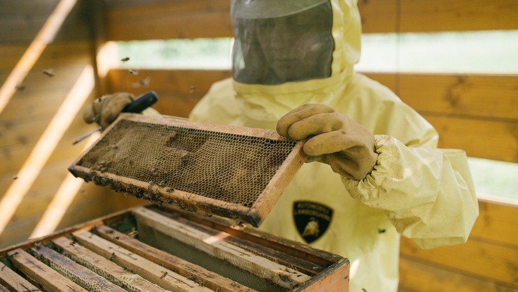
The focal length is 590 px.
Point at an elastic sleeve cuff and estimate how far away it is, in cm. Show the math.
Pixel: (375, 175)
Edges: (358, 199), (390, 137)
Size in pixels = √((390 − 358)² + (199 − 137)²) = 70 px
Real size ≈ 12.6 cm
Distance from the camera = focal length × real size / size in pixels = 590 × 12.6 / 70 = 106.2 cm
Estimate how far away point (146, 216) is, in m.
1.290
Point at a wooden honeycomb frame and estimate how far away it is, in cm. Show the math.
Pixel: (190, 197)
Edges: (77, 159), (289, 181)
Size in pixels = √((289 − 77)² + (181 − 159)²) = 213 px
Real size ≈ 37.1 cm
Distance from the camera = focal length × real size / size in pixels = 590 × 37.1 / 213 = 102.8 cm
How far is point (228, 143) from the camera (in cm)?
107.2
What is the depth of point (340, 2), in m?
1.254
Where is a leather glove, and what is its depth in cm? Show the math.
Pixel: (331, 139)
Edges: (285, 114), (375, 164)
Size in pixels = √((375 − 285)² + (164 − 114)²) = 103 px
Real size ≈ 17.2 cm
Distance from the camera = focal length × real size / size in pixels = 590 × 17.2 / 103 = 98.5 cm
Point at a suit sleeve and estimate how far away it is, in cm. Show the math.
Pixel: (420, 185)
Edges: (378, 135), (465, 241)
Size in pixels = √((465 − 378)² + (241 − 135)²) = 137 px
Real size ≈ 26.6 cm
Distance from the camera = focal length × real size / size in pixels = 590 × 26.6 / 137 = 114.6 cm
